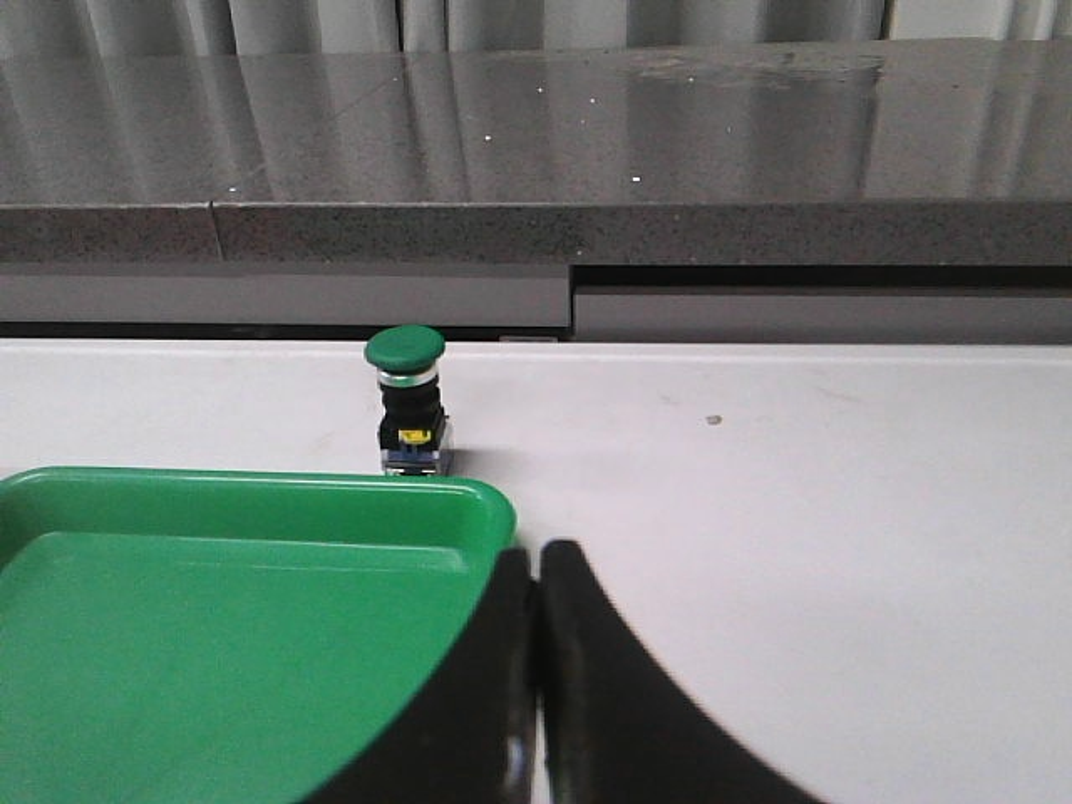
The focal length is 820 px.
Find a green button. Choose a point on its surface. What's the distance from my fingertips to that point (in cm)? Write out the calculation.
Where the fingertips would meet: at (551, 609), depth ≈ 11.7 cm
Green button: at (399, 350), depth ≈ 38.7 cm
Forward = object depth − fingertip depth = 38.7 − 11.7 = 27.0 cm
Right of the fingertips ≈ -6.5 cm
Down from the fingertips ≈ -4.7 cm
Total distance = √(forward² + right² + down²) = √(27.0² + (-6.5)² + (-4.7)²) = 28.2 cm
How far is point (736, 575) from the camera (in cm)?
35.9
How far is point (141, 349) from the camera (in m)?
0.57
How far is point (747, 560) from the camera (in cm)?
36.7
